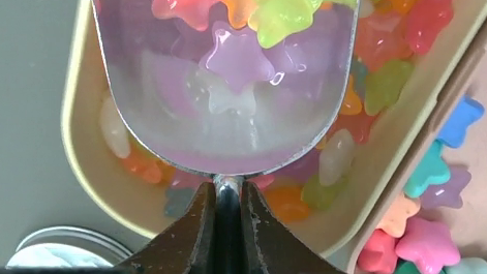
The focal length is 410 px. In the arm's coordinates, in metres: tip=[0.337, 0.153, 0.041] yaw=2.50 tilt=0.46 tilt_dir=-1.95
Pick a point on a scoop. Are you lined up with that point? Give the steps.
Scoop: pixel (229, 108)
Spot straight below the gripper: (240, 158)
Gap right in the picture ~ 0.003 m
Gap up in the picture ~ 0.042 m
Picture right, in the arm's axes = (cos(yaw), sin(yaw)) = (cos(2.50), sin(2.50)) = (-0.801, 0.598)
Picture up, in the arm's axes = (-sin(yaw), cos(yaw)) = (-0.598, -0.801)
Move = gap right * picture right + gap up * picture up = 0.003 * (-0.801, 0.598) + 0.042 * (-0.598, -0.801) = (-0.028, -0.032) m
New position = tip + move = (0.337, 0.153) + (-0.028, -0.032) = (0.309, 0.121) m
Length of the move = sqrt((-0.028)**2 + (-0.032)**2) = 0.043 m
Lined up (within 0.02 m)? 0.043 >= 0.02, so no
